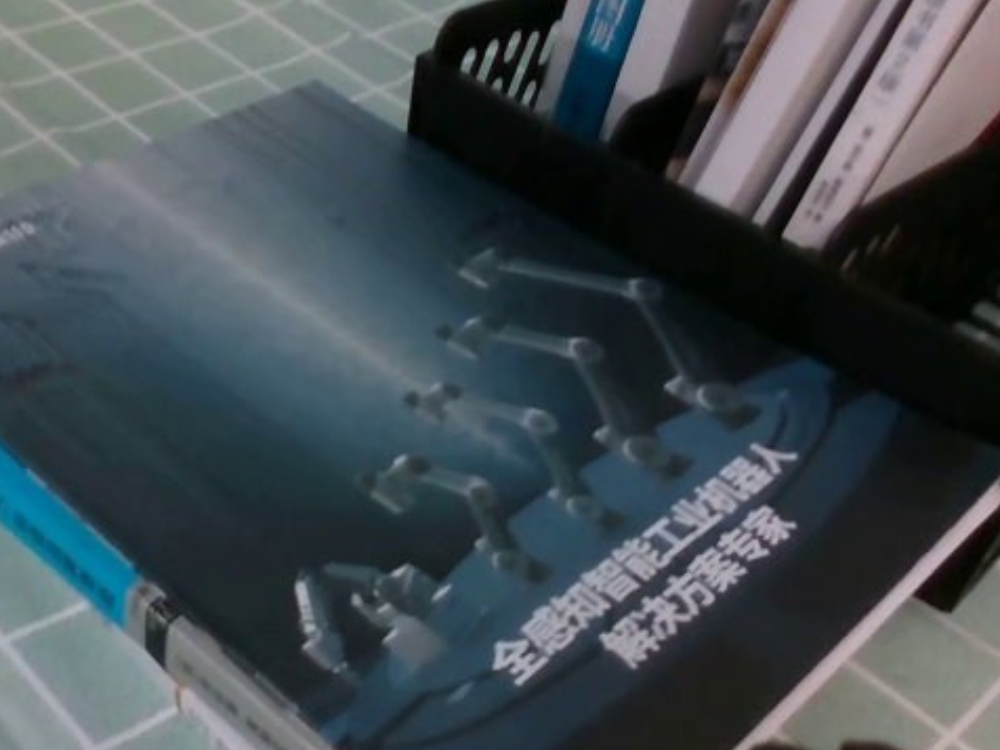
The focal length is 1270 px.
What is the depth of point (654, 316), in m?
0.460
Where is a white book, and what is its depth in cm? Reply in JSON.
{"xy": [822, 215], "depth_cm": 45.5}
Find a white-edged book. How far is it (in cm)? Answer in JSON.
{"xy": [776, 211], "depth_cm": 47.1}
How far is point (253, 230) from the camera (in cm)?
48.3
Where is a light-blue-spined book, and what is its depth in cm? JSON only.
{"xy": [603, 59], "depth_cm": 51.0}
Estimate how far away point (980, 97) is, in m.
0.438
